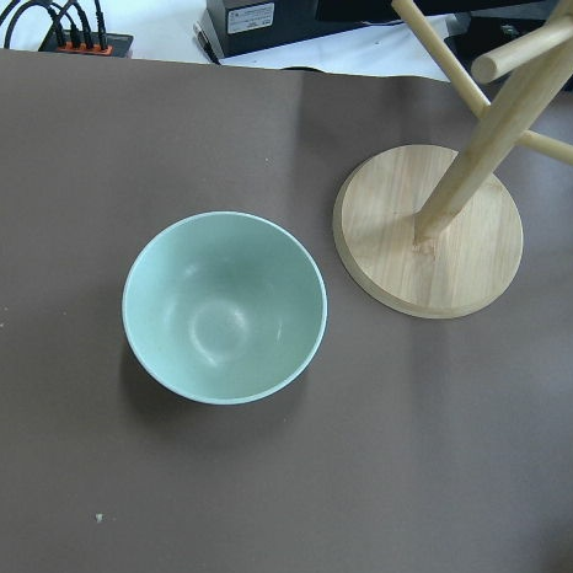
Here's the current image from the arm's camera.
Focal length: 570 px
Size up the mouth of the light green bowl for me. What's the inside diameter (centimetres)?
12.3

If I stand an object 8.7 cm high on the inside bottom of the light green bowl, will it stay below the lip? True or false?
false

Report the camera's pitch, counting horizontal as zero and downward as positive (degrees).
68

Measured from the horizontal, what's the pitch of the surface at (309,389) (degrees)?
0

